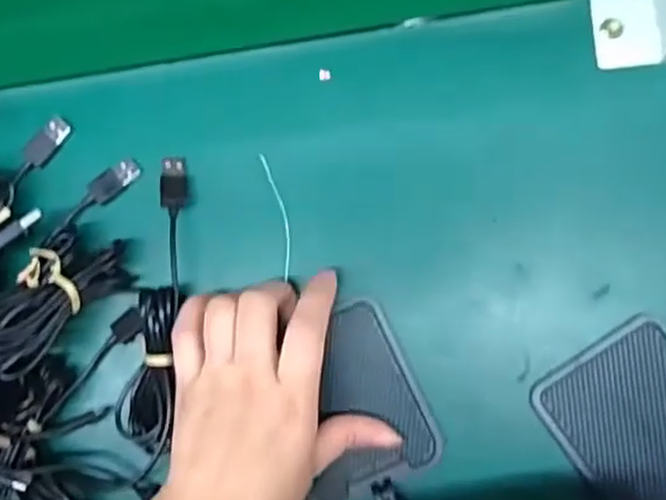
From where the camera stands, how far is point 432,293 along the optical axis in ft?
1.59

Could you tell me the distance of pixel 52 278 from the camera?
374mm

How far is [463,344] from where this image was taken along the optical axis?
1.577 feet

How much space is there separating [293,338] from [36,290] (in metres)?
0.14

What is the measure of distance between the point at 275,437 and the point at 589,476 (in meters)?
0.17

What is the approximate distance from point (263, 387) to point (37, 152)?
0.20 meters

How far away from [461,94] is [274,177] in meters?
0.13

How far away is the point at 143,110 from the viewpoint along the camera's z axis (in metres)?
0.41

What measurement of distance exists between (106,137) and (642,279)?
338mm

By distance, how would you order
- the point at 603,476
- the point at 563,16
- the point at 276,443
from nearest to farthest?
1. the point at 276,443
2. the point at 603,476
3. the point at 563,16

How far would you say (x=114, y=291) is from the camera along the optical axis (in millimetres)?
405

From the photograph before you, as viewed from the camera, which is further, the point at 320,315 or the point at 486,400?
the point at 486,400

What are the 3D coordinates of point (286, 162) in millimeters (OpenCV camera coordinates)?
(-30, -55, 450)

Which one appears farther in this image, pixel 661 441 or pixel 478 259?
pixel 478 259

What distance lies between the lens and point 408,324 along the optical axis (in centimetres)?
48.1

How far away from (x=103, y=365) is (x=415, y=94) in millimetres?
255

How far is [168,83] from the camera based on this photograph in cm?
40.5

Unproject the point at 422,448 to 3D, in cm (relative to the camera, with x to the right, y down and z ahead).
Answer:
(4.7, 10.6, 39.2)

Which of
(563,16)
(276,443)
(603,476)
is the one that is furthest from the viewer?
(563,16)

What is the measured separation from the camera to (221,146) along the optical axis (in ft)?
1.40

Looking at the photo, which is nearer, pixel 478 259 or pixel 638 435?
pixel 638 435

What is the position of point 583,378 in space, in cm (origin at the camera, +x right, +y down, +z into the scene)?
(13.0, 6.7, 38.9)

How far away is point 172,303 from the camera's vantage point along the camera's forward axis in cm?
38.2
